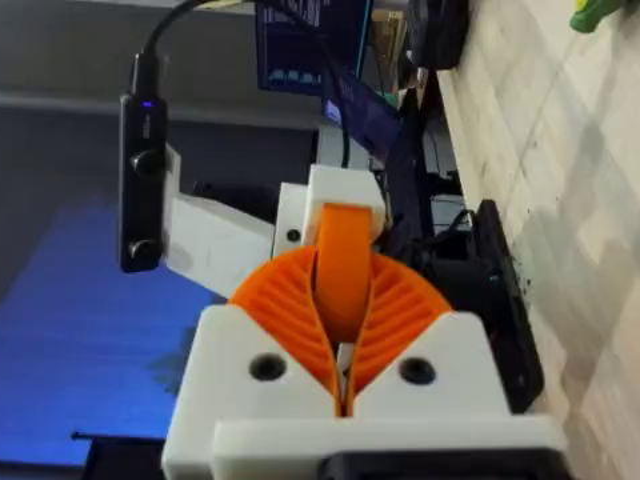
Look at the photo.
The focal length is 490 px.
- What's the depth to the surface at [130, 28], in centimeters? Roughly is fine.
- It's about 180 centimeters away.
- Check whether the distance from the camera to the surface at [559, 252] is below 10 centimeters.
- no
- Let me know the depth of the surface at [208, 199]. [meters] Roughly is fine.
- I'd estimate 0.33 meters.
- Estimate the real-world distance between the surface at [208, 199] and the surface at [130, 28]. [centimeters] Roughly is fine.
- Somewhere around 176 centimeters.
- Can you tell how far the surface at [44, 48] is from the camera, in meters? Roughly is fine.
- It's 1.83 meters away.
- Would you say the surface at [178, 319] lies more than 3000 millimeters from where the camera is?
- no
